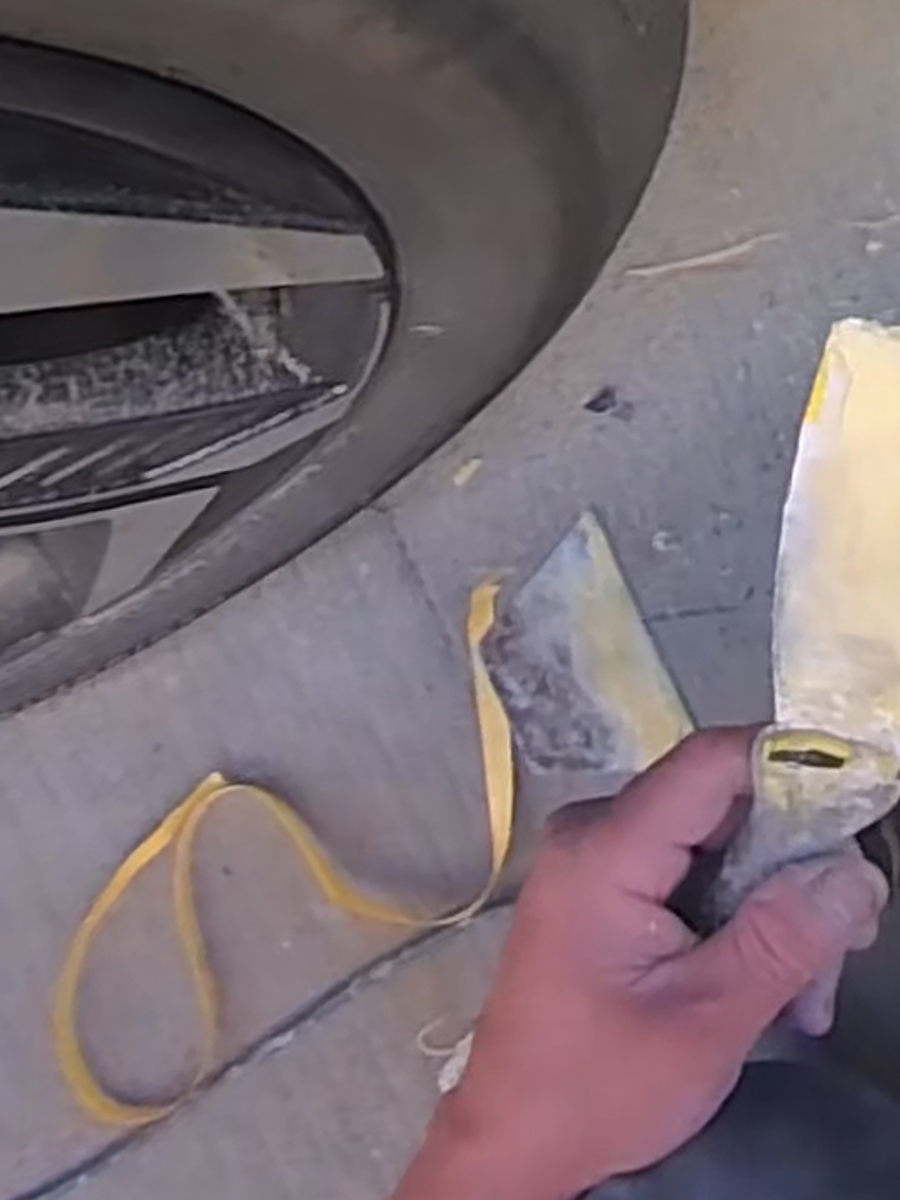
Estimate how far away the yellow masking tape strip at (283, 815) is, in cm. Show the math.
Edge pixels: (54, 1050), (512, 729)
Actual span ~ 29.3 cm
Span in pixels = sqrt((512 - 54)**2 + (1050 - 729)**2) = 559 px
Focal length ~ 1310 px
Distance = focal length * actual span / span in pixels = 1310 * 29.3 / 559 = 68.7 cm
